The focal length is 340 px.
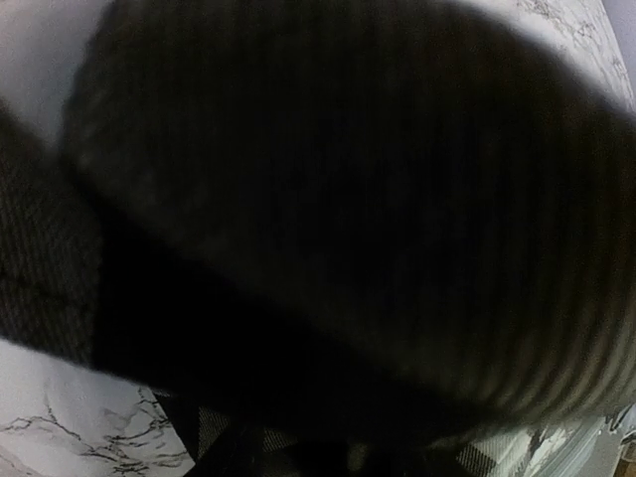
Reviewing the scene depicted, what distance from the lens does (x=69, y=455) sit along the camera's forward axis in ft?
0.29

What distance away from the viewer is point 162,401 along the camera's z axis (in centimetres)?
10.6

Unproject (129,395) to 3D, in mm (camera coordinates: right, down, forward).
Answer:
(-73, 56, 102)

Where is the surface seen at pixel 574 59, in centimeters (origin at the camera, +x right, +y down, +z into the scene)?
(27.9, -20.7, 26.1)

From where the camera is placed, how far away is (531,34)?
0.710 ft

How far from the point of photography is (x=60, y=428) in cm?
8.9

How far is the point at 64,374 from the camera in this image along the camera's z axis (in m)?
0.09

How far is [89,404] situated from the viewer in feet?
0.31

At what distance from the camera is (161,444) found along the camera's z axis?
6.9 centimetres

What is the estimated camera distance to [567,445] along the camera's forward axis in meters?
0.28

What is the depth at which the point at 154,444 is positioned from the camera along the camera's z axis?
6.6 cm

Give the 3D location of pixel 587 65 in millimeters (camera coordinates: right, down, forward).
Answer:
(323, -221, 281)
